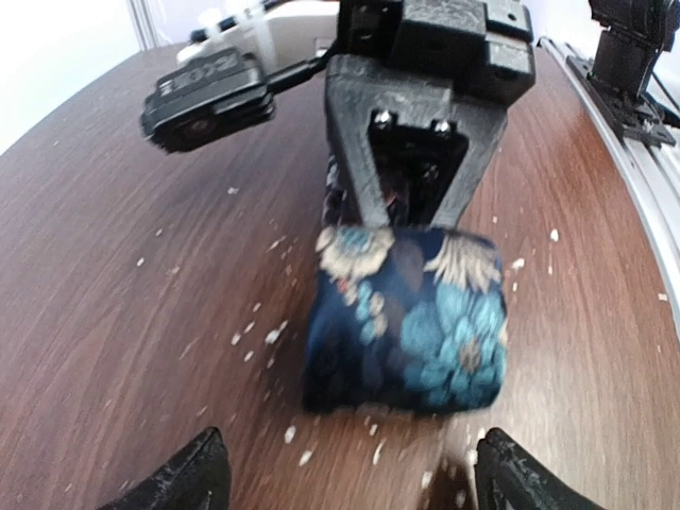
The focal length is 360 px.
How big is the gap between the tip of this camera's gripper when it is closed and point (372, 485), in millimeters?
20

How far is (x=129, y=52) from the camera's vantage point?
1.735ft

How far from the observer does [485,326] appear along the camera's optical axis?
0.07 meters

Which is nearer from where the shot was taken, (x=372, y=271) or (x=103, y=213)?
(x=372, y=271)

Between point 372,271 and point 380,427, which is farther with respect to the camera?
point 380,427

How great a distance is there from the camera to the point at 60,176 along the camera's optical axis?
9.56 inches

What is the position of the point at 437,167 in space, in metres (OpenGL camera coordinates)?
(0.035, 0.039, -0.136)

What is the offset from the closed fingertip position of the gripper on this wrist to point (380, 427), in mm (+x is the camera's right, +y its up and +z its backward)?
(10, -2, -20)

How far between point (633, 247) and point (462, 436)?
144 millimetres

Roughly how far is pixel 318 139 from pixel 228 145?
6.5cm

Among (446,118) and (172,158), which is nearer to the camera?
(446,118)

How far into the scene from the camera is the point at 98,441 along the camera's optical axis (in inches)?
4.25

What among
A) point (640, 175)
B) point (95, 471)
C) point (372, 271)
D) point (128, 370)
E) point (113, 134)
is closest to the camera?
point (372, 271)

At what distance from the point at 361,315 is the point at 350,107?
0.07 metres

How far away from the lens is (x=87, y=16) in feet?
1.33

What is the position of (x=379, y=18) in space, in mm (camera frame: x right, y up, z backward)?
(10, 78, -94)

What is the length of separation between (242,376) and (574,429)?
0.13 meters

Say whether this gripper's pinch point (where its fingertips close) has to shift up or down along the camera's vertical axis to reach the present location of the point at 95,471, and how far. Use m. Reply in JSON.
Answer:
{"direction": "down", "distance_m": 0.028}

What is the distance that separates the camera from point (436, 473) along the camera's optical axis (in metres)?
0.10

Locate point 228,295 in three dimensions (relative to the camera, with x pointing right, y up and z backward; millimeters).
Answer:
(-53, -13, -151)

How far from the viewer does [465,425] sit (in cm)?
11.0

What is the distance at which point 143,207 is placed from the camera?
197mm

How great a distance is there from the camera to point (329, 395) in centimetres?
8.1

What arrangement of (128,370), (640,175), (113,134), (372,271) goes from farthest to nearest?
1. (113,134)
2. (640,175)
3. (128,370)
4. (372,271)

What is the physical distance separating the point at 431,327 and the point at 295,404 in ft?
0.23

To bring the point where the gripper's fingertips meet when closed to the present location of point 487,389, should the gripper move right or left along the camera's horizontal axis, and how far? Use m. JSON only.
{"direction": "right", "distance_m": 0.031}

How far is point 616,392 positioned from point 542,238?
0.274 feet
